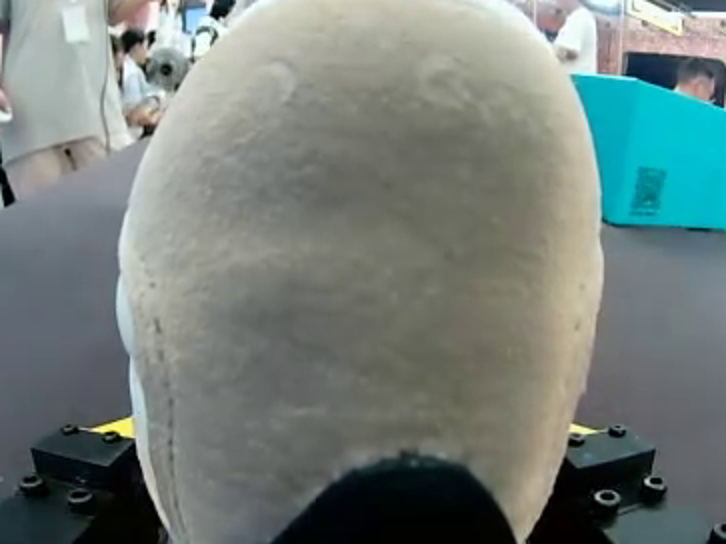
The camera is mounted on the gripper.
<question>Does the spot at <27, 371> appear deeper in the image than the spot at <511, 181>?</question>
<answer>Yes</answer>
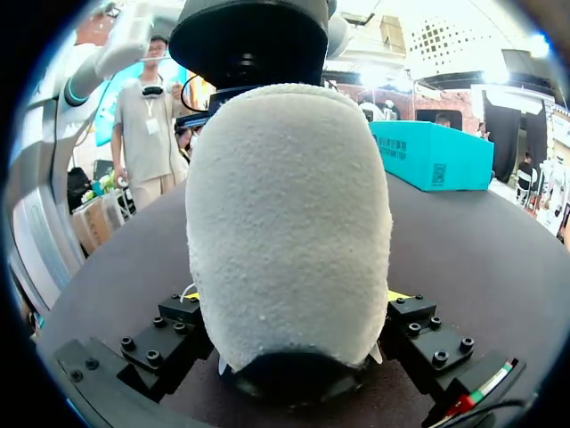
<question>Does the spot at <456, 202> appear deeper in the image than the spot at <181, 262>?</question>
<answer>Yes</answer>
